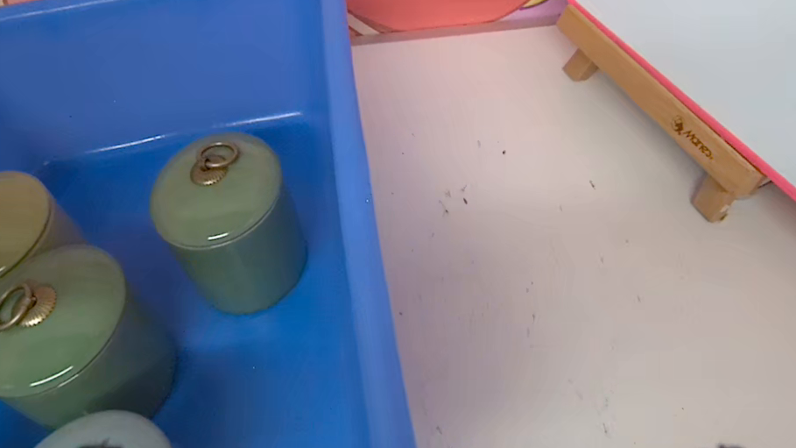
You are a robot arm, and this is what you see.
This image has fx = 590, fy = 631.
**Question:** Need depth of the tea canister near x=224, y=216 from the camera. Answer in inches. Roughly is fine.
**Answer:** 13 inches.

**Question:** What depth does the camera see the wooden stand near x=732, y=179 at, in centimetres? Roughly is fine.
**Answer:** 39 centimetres.

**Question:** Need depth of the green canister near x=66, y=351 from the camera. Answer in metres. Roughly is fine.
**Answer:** 0.30 metres.

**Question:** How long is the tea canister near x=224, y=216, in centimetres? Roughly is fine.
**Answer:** 11 centimetres.

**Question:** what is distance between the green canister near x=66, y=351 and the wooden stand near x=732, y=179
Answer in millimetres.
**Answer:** 402 millimetres.

